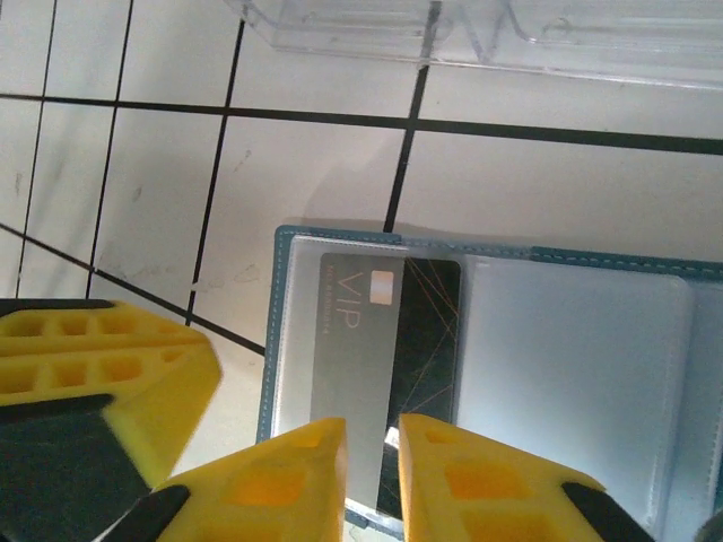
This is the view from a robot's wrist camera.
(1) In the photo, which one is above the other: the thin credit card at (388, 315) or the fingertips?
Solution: the thin credit card at (388, 315)
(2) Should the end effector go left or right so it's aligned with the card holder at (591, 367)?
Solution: right
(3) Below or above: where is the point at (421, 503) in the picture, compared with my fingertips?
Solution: below
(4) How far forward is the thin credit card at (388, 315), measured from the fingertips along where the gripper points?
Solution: approx. 0.062 meters
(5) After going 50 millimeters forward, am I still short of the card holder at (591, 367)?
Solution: no
